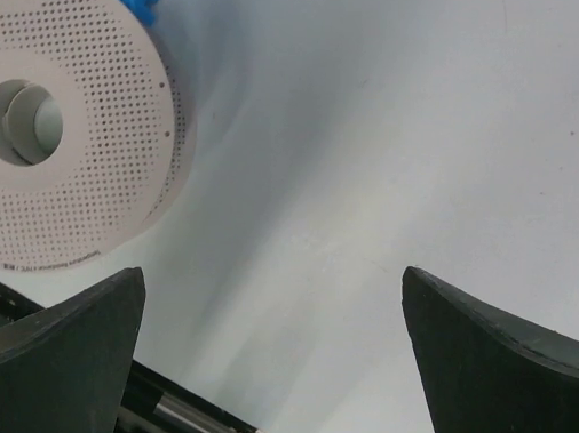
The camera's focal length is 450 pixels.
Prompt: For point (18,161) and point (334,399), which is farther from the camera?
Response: point (334,399)

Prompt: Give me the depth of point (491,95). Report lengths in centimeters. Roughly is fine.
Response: 34 centimeters

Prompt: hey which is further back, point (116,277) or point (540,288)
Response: point (540,288)

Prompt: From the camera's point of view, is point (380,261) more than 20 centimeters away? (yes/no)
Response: yes

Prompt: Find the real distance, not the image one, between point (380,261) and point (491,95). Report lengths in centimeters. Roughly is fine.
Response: 15 centimeters

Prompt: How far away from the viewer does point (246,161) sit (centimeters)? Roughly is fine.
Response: 35 centimeters

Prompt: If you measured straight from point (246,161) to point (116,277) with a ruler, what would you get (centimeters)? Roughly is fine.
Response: 23 centimeters

